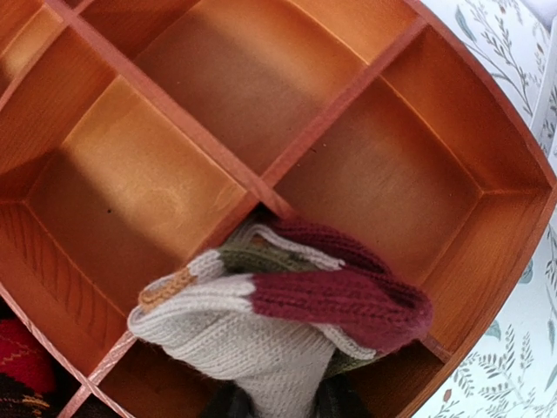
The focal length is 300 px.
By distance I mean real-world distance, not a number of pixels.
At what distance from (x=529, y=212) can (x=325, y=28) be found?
12.1 cm

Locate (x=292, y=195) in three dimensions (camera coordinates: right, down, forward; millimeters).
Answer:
(5, -5, 120)

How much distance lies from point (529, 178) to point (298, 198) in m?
0.101

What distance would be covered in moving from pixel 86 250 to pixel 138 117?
62mm

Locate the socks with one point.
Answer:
[278, 323]

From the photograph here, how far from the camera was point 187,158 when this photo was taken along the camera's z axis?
11.5 cm

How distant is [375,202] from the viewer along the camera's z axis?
0.406 feet

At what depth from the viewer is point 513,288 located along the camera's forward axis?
83mm

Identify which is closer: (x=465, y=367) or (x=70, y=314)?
(x=70, y=314)

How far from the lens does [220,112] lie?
0.116 m

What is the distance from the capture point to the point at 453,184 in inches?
5.03

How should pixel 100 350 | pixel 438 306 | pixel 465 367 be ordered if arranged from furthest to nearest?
pixel 465 367, pixel 438 306, pixel 100 350

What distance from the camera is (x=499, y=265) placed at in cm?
9.1

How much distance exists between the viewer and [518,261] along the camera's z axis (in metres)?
0.083

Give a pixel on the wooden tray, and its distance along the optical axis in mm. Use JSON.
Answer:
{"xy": [339, 104], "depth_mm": 75}

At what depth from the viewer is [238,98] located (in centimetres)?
11.7

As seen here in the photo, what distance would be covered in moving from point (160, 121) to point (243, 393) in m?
0.105

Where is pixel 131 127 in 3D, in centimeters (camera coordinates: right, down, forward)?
(-6.3, -3.4, 11.3)

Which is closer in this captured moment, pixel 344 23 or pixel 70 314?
pixel 70 314
